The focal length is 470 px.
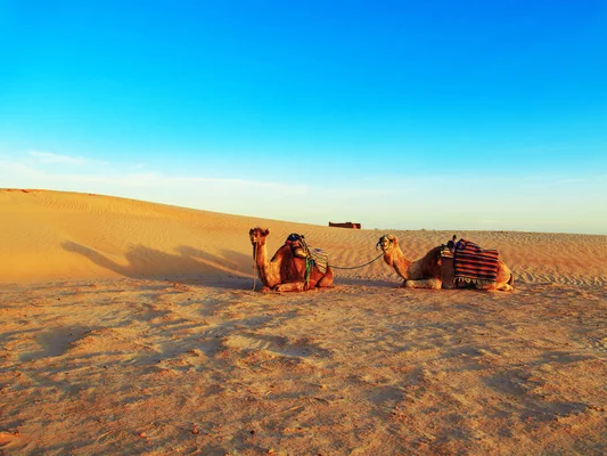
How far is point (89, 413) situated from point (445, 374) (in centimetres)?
346

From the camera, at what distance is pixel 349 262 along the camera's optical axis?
17.6 metres

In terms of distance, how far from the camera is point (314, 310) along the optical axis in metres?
8.22

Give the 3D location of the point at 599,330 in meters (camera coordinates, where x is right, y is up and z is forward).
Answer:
(4.49, -1.55, 6.99)

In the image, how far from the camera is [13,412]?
4.00 m

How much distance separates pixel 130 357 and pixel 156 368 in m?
0.65

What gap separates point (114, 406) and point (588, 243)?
2365 centimetres

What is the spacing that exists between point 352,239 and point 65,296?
15.2 metres

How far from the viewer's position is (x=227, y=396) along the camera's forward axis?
431 centimetres

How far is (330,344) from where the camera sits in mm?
5980

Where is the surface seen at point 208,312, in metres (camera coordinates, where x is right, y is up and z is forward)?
(-1.62, -1.46, 8.01)

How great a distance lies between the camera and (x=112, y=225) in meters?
18.9

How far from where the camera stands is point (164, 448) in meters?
3.37

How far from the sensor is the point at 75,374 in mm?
4884

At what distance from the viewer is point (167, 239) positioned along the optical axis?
18.1m

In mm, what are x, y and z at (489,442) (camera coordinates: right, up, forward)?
(1386, -1603, 3456)

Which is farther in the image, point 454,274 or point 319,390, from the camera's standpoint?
point 454,274

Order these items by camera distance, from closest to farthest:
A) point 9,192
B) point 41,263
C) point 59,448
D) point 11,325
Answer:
point 59,448
point 11,325
point 41,263
point 9,192

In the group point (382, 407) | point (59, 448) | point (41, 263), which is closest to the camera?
point (59, 448)

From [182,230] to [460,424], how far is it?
1752 cm

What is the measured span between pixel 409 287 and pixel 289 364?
628 centimetres

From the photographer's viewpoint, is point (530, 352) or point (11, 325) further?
point (11, 325)

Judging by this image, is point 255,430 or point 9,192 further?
point 9,192
